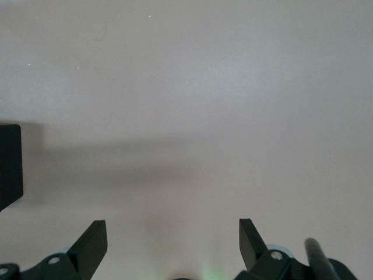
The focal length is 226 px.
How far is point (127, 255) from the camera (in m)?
0.702
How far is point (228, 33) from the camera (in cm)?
58.3
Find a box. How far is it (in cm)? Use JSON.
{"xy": [9, 163], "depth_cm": 59.7}
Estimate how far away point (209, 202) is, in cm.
66.5
